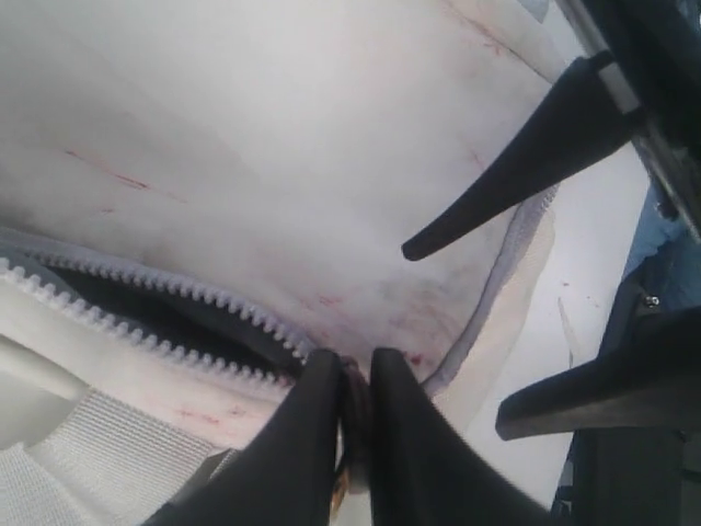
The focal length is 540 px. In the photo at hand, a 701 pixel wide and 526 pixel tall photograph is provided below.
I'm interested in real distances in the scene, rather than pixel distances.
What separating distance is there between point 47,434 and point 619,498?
1.214ft

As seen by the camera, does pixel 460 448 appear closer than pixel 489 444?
Yes

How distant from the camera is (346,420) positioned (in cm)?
8.5

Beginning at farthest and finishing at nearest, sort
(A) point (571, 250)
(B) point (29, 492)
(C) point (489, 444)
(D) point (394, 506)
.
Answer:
1. (A) point (571, 250)
2. (C) point (489, 444)
3. (B) point (29, 492)
4. (D) point (394, 506)

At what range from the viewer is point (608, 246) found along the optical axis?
1.514ft

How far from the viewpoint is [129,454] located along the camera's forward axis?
0.576 feet

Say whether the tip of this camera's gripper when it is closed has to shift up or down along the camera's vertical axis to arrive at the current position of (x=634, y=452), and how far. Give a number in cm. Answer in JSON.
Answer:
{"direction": "down", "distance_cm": 12.5}

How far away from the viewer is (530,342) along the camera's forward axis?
0.377 meters

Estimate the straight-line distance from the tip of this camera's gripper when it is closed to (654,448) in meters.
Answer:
0.394

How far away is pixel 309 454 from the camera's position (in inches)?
2.97

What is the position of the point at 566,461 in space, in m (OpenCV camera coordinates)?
(0.145, 0.149, 0.365)

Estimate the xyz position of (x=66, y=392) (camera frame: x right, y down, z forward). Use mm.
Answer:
(-90, 49, 173)

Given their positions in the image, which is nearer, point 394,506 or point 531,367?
point 394,506

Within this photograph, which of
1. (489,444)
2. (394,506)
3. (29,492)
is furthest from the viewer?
(489,444)

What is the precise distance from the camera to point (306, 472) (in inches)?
2.79

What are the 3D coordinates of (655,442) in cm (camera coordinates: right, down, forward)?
(23.4, 15.5, 41.6)

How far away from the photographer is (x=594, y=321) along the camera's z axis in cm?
42.1

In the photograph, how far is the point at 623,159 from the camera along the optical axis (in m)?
0.519

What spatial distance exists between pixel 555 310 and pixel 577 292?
1.34 inches

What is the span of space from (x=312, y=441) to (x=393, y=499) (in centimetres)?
1.8

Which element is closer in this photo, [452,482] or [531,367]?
[452,482]

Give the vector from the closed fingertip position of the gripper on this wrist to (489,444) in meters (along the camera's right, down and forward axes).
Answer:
(0.084, 0.094, 0.212)

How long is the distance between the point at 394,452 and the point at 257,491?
0.071 feet

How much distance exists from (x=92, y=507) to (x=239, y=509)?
0.148 meters

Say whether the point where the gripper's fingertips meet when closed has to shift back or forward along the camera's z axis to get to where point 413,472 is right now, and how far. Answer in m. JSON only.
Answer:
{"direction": "back", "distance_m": 0.048}

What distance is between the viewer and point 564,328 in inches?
15.81
